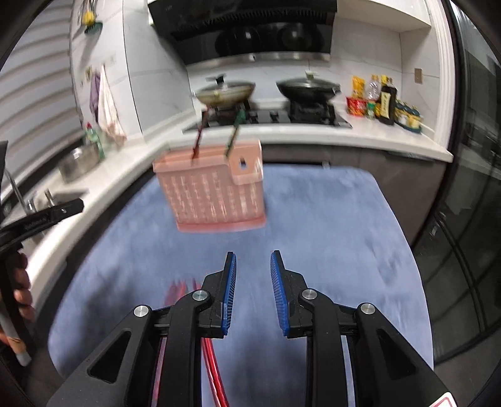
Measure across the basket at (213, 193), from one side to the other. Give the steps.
True size ≈ 16.3 cm
Edges: (206, 146), (213, 231)
Apparent size = sqrt((213 - 206)^2 + (231 - 146)^2) = 85 px
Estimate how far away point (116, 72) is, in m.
0.545
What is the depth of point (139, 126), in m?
0.723
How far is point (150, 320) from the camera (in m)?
0.061
